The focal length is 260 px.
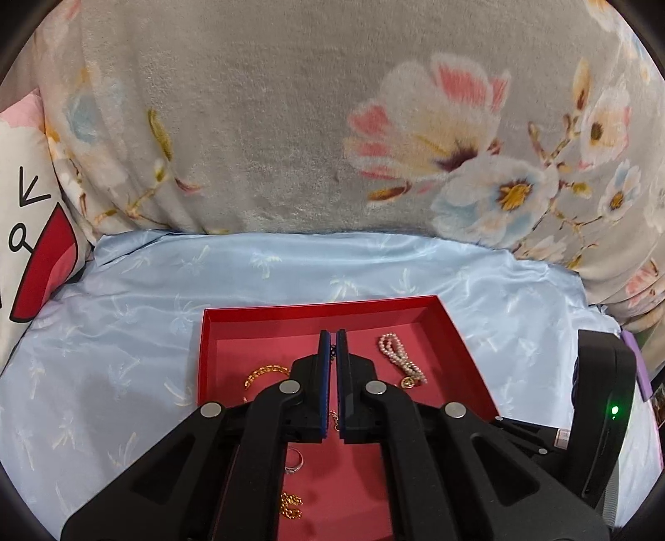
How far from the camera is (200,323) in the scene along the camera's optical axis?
23.5 centimetres

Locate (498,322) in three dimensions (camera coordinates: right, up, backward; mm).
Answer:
(229, -72, -295)

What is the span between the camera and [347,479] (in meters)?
0.16

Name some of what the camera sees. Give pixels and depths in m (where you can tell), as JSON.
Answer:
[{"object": "red tray", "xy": [443, 353], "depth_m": 0.253}, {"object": "thin chain", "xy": [333, 352]}]

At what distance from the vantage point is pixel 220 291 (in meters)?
0.26

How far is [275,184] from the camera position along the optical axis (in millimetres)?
296

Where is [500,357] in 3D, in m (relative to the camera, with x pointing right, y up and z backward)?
(0.220, -0.114, -0.269)

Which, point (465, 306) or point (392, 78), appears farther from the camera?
point (465, 306)

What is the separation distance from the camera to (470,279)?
0.33m

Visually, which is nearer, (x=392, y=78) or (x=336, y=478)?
(x=336, y=478)

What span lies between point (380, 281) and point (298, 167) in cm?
16.9

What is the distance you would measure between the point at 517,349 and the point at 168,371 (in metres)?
0.42

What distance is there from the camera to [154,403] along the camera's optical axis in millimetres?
169

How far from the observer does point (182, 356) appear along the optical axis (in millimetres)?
210

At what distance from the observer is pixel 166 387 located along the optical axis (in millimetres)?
185

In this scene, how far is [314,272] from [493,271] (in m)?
0.29
